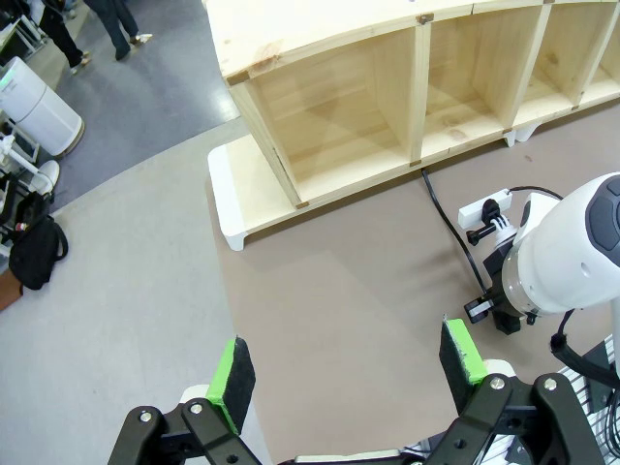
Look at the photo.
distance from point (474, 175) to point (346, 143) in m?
0.235 m

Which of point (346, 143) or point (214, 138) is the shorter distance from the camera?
point (346, 143)

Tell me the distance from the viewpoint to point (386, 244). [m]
0.559 m

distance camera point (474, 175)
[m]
0.569 m

